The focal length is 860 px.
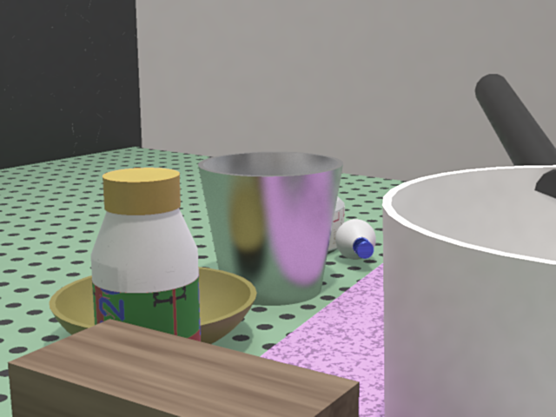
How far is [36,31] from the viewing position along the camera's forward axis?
0.956 metres

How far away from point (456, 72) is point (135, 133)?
3.395 m

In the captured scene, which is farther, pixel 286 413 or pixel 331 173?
pixel 331 173

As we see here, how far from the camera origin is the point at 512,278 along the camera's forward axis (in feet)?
0.817

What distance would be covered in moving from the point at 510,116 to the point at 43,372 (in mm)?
302

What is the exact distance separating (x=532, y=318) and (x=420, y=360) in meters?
0.050

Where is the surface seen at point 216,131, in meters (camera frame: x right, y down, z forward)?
(-0.282, -0.354, 3.937)

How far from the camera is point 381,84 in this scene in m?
4.148

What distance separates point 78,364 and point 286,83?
3779 mm

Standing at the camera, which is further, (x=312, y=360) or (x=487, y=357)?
(x=312, y=360)

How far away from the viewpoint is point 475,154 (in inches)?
173.00

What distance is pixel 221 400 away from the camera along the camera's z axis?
0.800 ft

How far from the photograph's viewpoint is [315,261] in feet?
1.641

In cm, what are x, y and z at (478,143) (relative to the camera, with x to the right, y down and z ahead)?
(102.7, -33.2, 438.6)

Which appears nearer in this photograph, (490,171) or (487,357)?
(487,357)

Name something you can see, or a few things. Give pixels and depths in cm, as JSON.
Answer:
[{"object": "bulb", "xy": [355, 240], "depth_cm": 56.4}]

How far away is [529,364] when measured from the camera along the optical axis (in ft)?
0.825

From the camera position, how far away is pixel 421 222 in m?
0.365
